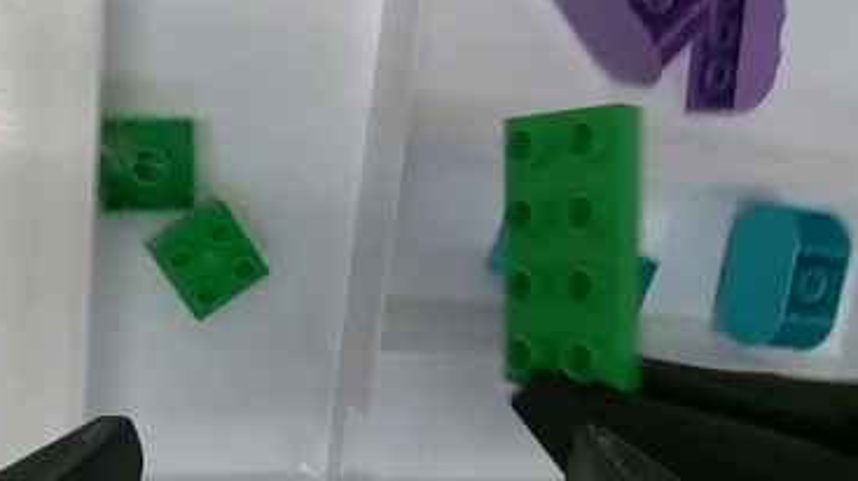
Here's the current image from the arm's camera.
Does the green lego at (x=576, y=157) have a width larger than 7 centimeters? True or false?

False.

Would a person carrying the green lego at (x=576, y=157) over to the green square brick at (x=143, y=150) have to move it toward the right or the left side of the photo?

Left.

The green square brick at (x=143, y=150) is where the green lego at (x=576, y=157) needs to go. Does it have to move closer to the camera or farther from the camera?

Farther.

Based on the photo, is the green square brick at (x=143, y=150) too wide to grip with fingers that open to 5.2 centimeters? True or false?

False.

